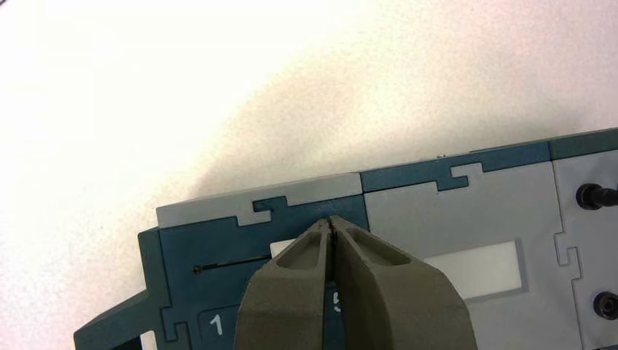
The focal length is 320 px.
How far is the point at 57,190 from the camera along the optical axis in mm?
229

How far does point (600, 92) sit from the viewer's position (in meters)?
0.251

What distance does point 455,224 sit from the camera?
15.6 cm

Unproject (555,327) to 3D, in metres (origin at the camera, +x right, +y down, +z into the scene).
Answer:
(0.125, 0.076, 0.158)

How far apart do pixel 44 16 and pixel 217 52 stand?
0.129 m

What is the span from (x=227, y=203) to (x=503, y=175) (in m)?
0.137

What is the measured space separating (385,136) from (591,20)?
0.193 m

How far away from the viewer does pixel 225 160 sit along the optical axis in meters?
0.236

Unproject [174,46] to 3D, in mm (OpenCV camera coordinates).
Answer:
(-100, -98, 235)

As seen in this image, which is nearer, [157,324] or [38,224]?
[157,324]

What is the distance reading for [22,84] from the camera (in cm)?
22.9

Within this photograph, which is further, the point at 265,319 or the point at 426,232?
the point at 426,232

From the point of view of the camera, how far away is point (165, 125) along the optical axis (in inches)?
9.20

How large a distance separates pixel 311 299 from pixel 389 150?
0.186 meters

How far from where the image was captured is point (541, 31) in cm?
24.9

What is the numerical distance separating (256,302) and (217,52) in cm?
21.3

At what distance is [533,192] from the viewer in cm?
15.8

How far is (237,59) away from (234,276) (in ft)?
0.534

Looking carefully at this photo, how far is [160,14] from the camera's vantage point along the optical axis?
0.235 metres

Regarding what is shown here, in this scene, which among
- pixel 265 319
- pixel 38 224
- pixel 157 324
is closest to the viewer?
pixel 265 319

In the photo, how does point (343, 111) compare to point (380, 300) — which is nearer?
point (380, 300)

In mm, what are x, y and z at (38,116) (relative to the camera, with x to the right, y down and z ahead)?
(-198, -44, 229)

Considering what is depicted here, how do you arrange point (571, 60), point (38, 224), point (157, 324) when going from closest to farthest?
point (157, 324) → point (38, 224) → point (571, 60)
